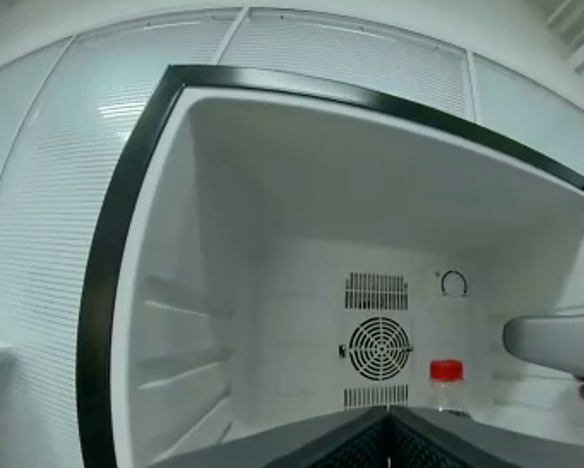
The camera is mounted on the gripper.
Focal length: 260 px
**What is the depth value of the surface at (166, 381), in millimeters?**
approx. 143 millimeters

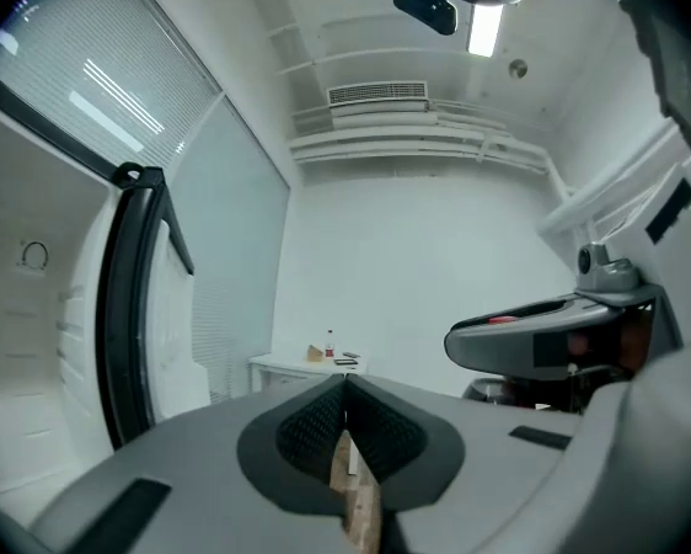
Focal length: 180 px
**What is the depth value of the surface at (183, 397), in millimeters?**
approx. 275 millimeters

